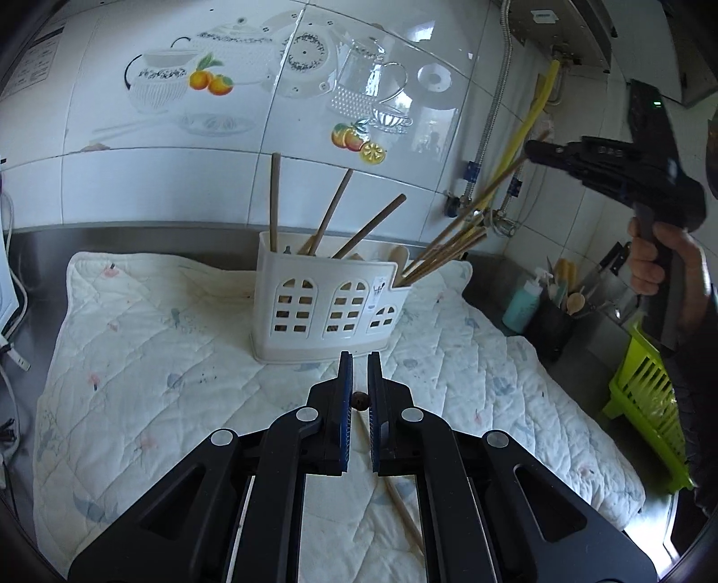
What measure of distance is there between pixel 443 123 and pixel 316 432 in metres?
0.520

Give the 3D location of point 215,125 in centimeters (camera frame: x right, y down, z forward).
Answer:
(-19.6, -22.0, 28.4)

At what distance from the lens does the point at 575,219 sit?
1.672 feet

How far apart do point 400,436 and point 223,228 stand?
37.2 cm

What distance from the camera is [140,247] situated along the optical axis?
0.296 meters

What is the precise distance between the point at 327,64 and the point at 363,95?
2.98 inches

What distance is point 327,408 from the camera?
0.283ft

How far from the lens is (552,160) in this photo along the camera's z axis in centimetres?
18.7

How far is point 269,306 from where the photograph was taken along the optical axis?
27.7 cm

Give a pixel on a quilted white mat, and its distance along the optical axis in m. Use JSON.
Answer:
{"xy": [135, 350], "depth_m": 0.243}

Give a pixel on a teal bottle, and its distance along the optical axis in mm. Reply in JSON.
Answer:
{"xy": [521, 305], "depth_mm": 567}

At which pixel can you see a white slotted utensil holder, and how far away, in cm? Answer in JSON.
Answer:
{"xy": [328, 301], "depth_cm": 29.8}

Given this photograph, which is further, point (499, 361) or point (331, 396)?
point (499, 361)

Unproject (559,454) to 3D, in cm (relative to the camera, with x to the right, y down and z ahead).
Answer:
(27.8, 23.1, 26.1)

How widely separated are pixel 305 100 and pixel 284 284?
0.876ft

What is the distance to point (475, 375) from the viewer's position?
391 mm

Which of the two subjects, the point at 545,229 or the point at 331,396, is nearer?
the point at 331,396

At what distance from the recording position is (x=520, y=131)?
0.420 m

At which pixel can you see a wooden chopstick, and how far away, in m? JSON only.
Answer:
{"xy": [404, 511], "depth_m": 0.186}

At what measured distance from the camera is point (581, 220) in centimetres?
50.7

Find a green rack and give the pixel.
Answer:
(646, 395)

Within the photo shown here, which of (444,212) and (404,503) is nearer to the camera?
(404,503)
